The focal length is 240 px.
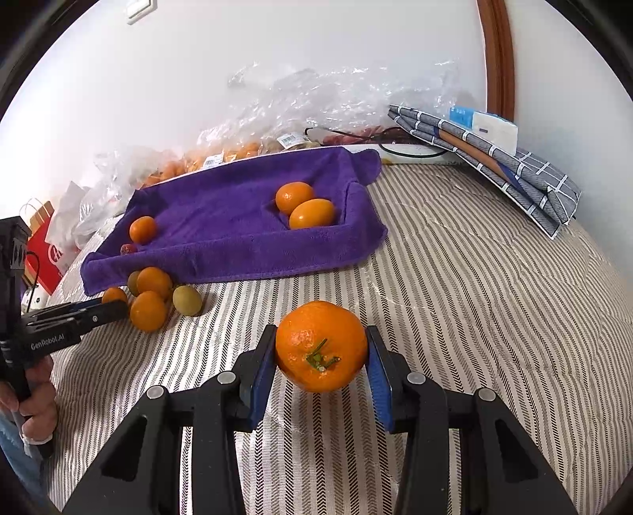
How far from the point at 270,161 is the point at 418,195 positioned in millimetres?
211

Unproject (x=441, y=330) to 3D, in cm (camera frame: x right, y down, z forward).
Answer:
(7.8, 3.9, 14.1)

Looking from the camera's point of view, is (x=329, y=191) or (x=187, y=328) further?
(x=329, y=191)

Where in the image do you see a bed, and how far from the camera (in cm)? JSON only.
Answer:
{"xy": [475, 297], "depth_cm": 15.3}

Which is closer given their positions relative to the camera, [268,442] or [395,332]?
[268,442]

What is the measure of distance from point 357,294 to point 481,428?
0.129 m

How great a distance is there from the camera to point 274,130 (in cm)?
40.1

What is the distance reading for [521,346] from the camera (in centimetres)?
11.8

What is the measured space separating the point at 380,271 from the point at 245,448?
0.154 metres

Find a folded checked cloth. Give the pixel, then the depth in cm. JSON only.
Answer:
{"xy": [514, 166], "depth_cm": 19.3}

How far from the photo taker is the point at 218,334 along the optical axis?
160 millimetres

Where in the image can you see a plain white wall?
(237,60)

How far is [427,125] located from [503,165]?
13.1cm

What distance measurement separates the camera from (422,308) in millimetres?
155

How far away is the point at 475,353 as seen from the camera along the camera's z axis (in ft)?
0.407

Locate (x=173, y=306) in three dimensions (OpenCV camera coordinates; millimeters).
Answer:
(-130, 33, 185)

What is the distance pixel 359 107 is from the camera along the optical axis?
364mm

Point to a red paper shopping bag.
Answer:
[44, 246]

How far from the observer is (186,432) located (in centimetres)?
10.4

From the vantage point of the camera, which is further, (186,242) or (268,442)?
(186,242)

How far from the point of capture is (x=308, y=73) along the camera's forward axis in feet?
1.235
